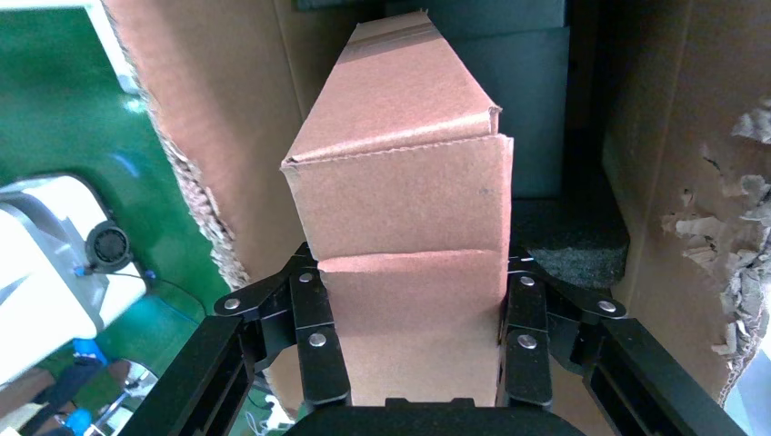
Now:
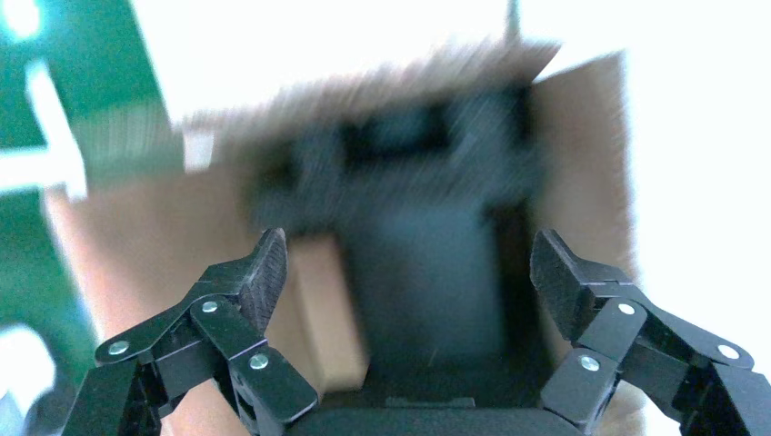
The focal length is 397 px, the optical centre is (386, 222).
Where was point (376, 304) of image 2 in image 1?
hidden
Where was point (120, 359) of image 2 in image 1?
on the gripper
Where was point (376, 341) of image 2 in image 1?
hidden
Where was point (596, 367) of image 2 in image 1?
on the gripper
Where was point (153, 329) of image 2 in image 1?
on the gripper
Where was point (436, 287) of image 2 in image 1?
hidden
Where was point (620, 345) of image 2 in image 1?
on the gripper
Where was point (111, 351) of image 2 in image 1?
on the gripper
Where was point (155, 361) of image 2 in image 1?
on the gripper
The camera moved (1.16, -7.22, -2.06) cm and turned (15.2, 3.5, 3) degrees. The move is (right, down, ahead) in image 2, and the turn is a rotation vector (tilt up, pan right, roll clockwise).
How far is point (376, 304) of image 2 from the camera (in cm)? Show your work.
Match in image 1: hidden, so can't triangulate
Depth by eye ≈ 45.0 cm
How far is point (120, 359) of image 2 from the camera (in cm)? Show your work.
Match in image 1: it moves with the camera, so can't triangulate
Depth by eye ≈ 8.9 cm
